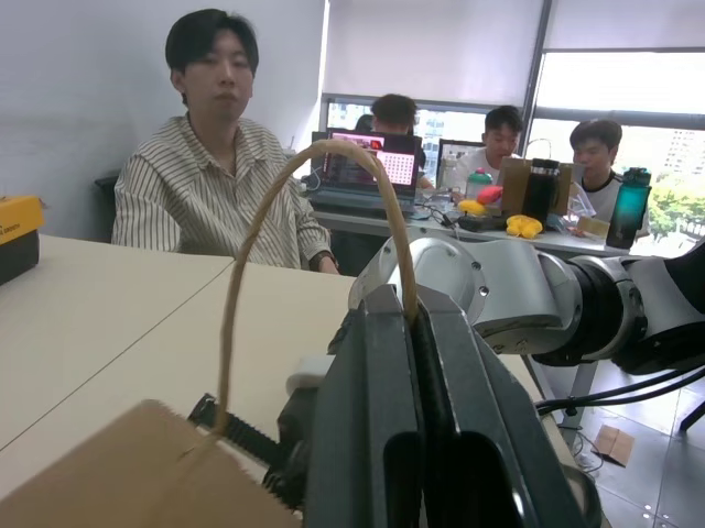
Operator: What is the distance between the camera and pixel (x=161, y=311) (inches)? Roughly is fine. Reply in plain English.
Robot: Close to 21 inches.
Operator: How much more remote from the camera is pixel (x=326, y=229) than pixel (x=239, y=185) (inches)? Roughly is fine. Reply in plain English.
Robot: It's 12 inches farther away.
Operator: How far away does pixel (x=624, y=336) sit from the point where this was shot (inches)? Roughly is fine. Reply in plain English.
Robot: Close to 11 inches.
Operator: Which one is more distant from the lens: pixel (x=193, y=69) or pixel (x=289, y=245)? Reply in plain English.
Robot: I think pixel (x=289, y=245).
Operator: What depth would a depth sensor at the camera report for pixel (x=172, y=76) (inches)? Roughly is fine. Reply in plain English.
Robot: Its depth is about 37 inches.
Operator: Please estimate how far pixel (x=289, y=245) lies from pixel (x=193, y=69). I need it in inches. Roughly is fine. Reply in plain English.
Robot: About 18 inches.
